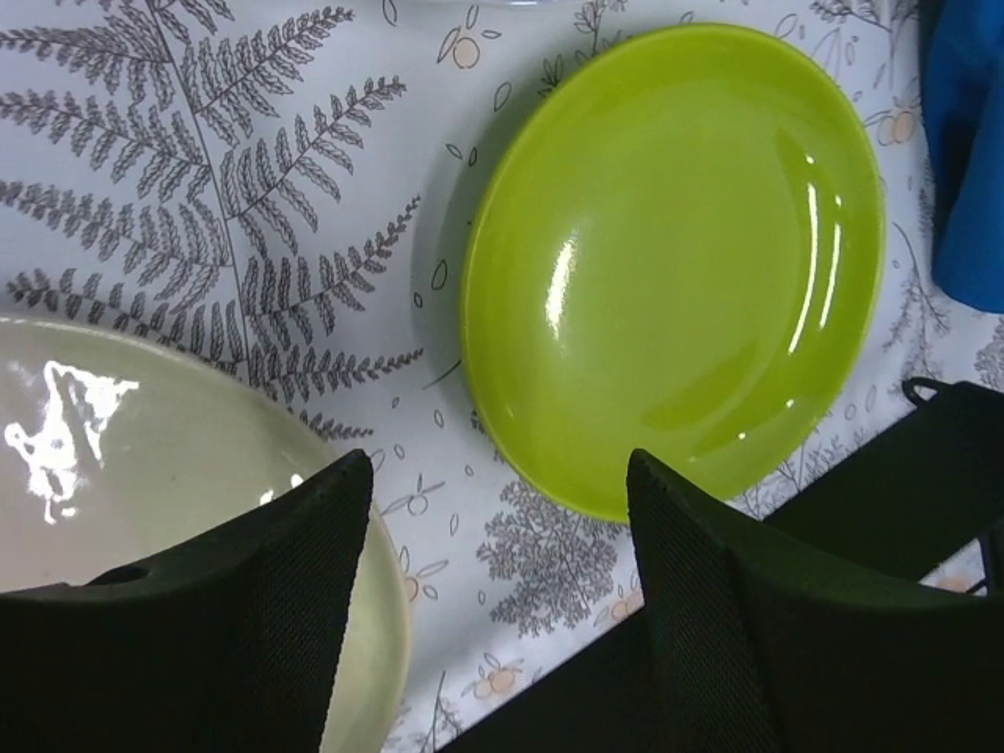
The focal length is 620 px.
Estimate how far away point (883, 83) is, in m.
0.209
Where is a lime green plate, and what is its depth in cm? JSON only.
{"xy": [675, 258], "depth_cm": 19.6}
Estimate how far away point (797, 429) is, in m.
0.221
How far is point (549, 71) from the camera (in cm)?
16.9
